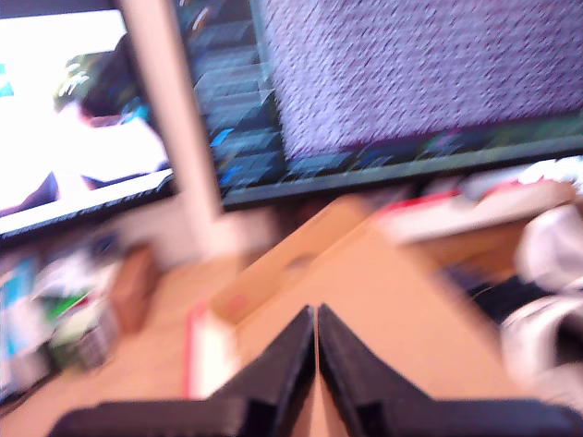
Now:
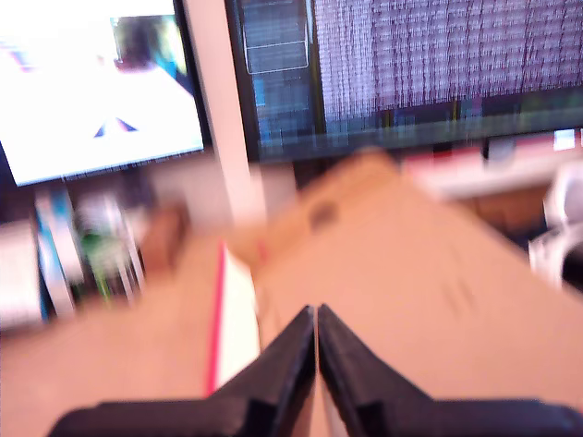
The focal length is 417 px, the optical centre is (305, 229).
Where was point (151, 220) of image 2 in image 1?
[118, 270]
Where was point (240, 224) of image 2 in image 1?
[213, 263]
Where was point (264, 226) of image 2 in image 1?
[234, 281]
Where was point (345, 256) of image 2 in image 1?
hidden
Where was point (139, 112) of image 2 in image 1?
[97, 163]
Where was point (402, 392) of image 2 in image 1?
on the gripper
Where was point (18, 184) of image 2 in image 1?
out of view
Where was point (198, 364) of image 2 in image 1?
out of view
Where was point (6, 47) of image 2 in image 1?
out of view
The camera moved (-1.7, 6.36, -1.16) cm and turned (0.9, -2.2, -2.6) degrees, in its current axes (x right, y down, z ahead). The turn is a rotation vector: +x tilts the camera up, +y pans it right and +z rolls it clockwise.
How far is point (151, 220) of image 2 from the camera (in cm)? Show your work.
Same point in image 1: (118, 270)
Lens distortion: small
With the camera's turn undone = (118, 270) rotated by (-0.9, 2.2, 2.6) degrees = (135, 268)
Disparity in y = 268 - 220 = 48 px
Pixels from centre = 268 - 229 = 39 px
Depth = (focal length * move down - pixels from centre * move ahead) / disparity = (417 * 6.36 - 39 * (-1.16)) / 48 = (2652.12 - (-45.24)) / 48 = 2697.36 / 48 = 56.2 cm
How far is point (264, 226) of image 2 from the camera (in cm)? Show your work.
Same point in image 1: (234, 281)
Lens distortion: small
With the camera's turn undone = (234, 281) rotated by (-0.9, 2.2, 2.6) degrees = (248, 284)
Disparity in y = 284 - 226 = 58 px
Pixels from centre = 284 - 229 = 55 px
Depth = (focal length * move down - pixels from centre * move ahead) / disparity = (417 * 6.36 - 55 * (-1.16)) / 58 = (2652.12 - (-63.8)) / 58 = 2715.92 / 58 = 46.8 cm
